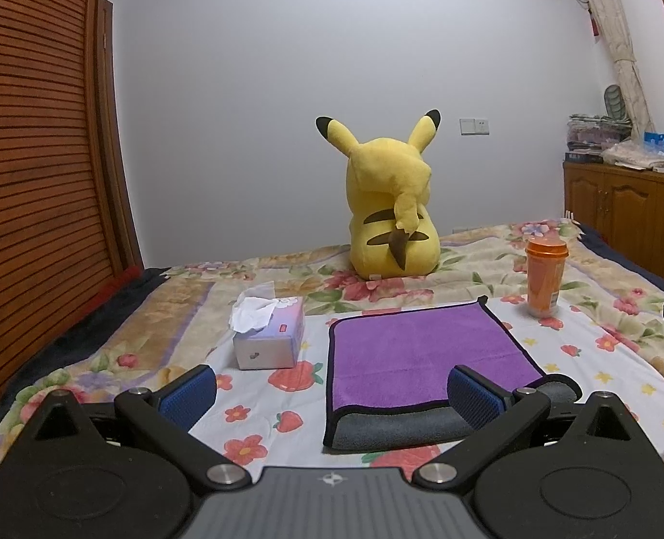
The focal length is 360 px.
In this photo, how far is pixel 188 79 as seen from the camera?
1671mm

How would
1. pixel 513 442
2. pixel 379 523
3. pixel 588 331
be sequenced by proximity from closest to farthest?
pixel 379 523 → pixel 513 442 → pixel 588 331

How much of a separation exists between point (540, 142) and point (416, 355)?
187.4 cm

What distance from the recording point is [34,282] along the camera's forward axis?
56.3 centimetres

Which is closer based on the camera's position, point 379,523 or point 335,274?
point 379,523

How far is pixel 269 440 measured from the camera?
37.3cm

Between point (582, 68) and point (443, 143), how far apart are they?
1157 mm

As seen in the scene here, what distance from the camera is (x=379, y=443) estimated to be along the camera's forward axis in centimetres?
34.2

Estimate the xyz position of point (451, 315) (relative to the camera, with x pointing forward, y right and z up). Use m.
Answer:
(0.631, 0.220, -0.084)

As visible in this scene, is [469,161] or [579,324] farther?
[469,161]

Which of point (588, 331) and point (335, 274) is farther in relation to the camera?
point (335, 274)

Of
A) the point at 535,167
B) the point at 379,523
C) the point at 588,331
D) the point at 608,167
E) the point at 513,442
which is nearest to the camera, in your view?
the point at 379,523

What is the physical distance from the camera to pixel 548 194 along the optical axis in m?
1.846

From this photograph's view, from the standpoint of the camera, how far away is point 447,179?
1.851m

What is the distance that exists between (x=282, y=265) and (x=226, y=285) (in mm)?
211

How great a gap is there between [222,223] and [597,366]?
6.108 feet

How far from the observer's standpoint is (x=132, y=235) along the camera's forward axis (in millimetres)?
1830

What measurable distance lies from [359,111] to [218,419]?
67.17 inches

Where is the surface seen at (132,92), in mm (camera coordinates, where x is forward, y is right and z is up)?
(1676, -1165, 1051)

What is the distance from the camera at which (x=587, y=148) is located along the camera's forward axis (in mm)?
1557

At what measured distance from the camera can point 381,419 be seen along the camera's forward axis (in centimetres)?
36.6

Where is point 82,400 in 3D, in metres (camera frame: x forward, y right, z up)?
(0.407, -0.368, -0.188)

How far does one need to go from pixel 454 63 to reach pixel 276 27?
0.981m
